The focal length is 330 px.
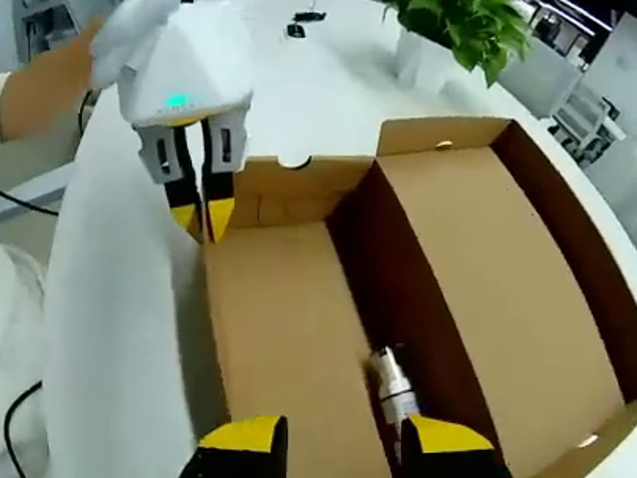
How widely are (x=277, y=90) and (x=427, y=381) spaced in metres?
0.486

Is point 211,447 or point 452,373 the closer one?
point 211,447

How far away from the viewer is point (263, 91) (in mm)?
504

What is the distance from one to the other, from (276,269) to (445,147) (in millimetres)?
201

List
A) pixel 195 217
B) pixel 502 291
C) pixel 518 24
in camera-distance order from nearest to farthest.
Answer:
pixel 502 291 → pixel 195 217 → pixel 518 24

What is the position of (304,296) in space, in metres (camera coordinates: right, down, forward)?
(-0.013, 0.051, 0.291)

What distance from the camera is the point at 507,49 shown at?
51.8 centimetres

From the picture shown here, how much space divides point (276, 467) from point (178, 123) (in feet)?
0.510

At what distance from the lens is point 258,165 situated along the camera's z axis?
26.0cm

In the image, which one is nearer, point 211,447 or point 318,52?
point 211,447

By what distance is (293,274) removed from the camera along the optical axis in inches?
11.86

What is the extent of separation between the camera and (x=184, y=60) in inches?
4.93

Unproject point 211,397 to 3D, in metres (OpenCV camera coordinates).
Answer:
(-0.082, 0.117, 0.221)

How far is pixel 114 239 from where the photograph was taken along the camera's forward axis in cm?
28.1

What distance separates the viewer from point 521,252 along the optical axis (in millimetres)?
236

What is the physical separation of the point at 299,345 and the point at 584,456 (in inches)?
9.43

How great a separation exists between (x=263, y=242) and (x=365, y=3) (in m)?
1.578

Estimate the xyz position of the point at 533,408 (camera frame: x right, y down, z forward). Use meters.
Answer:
(0.144, 0.110, 0.165)

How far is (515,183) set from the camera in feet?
0.916

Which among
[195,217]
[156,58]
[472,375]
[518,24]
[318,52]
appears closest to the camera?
[156,58]

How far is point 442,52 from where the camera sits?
574mm

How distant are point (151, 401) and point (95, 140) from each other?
34.7cm
